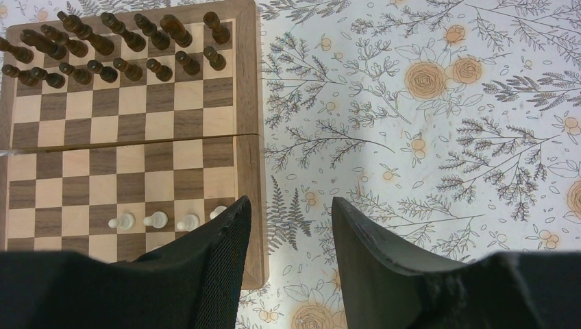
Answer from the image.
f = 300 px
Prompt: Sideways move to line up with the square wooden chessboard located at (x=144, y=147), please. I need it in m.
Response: left by 0.149m

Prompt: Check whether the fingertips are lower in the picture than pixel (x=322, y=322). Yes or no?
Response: no

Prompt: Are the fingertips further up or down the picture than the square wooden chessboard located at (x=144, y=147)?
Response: down

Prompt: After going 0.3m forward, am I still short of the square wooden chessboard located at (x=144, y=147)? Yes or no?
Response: no

